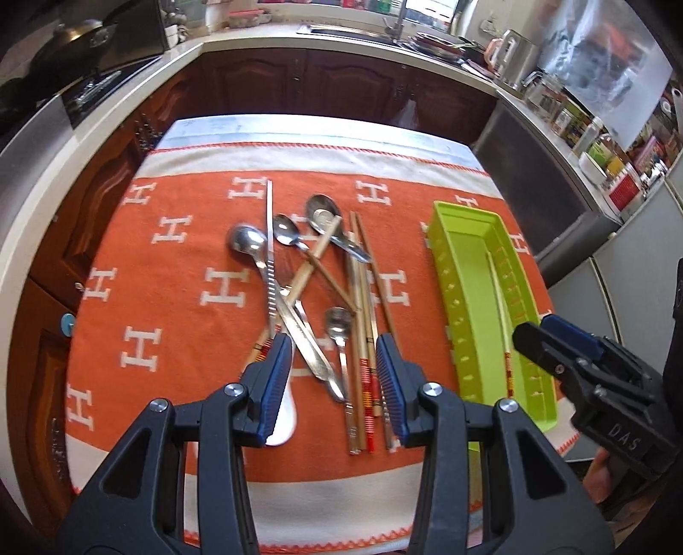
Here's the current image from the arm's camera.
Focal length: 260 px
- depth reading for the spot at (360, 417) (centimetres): 20.6
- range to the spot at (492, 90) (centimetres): 70.5
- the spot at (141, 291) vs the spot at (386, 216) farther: spot at (386, 216)
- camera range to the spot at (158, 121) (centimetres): 46.4
